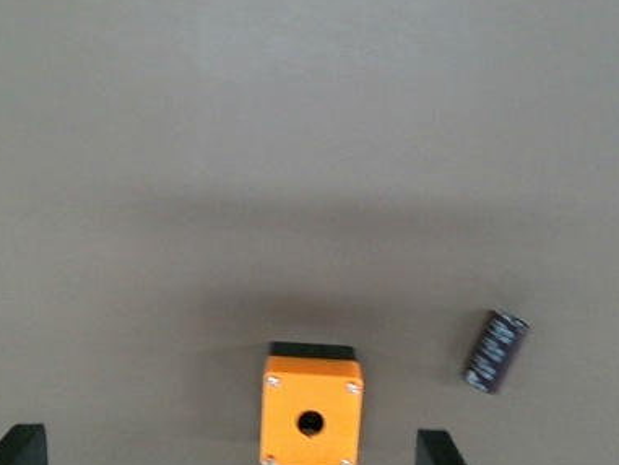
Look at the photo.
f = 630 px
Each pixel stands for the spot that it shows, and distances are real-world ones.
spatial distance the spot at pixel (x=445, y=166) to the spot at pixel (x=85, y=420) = 37.4 centimetres.
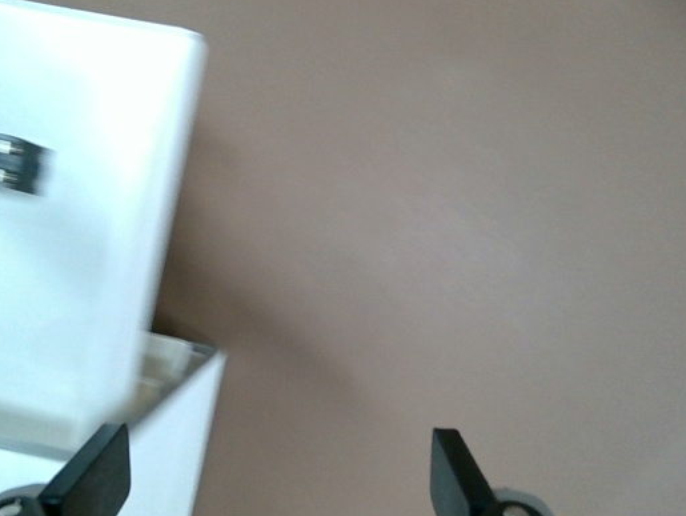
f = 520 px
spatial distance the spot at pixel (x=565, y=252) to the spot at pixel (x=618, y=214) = 6.3 centimetres.
